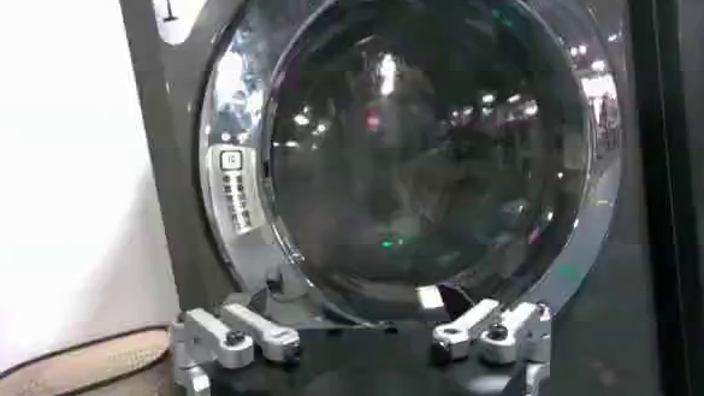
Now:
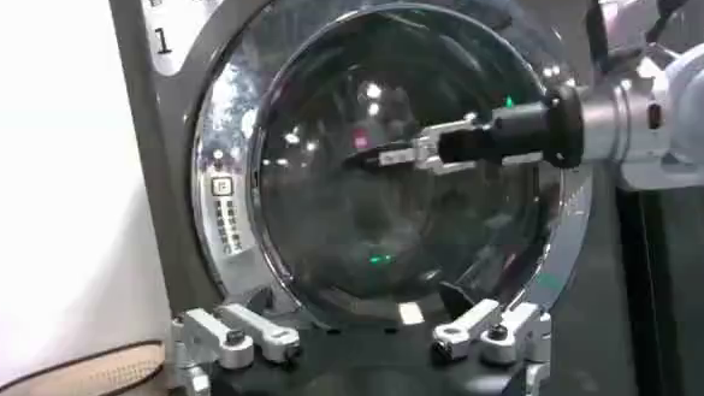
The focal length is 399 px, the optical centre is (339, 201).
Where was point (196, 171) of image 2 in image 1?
[204, 151]
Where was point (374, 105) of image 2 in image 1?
[388, 83]
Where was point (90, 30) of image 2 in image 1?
[98, 9]
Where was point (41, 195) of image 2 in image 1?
[49, 177]
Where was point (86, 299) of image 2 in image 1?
[94, 282]
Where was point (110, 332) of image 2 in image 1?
[118, 315]
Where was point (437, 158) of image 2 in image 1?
moved
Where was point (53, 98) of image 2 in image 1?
[61, 78]
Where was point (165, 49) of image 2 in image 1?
[171, 16]
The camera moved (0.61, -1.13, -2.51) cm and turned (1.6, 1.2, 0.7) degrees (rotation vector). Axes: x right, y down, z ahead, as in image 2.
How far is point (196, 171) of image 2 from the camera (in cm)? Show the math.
Same point in image 1: (204, 151)
Lens distortion: small
Without the rotation = (204, 151) rotated by (-1.6, -1.2, -0.7) degrees = (195, 164)
Shift in y = 164 - 171 = -7 px, too small to triangulate
Depth by eye ~ 47.3 cm
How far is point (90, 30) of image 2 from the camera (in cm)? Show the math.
Same point in image 1: (98, 9)
Lens distortion: small
Without the rotation = (98, 9) rotated by (-1.6, -1.2, -0.7) degrees = (87, 23)
Shift in y = 23 - 30 = -7 px, too small to triangulate
Depth by eye ~ 118.5 cm
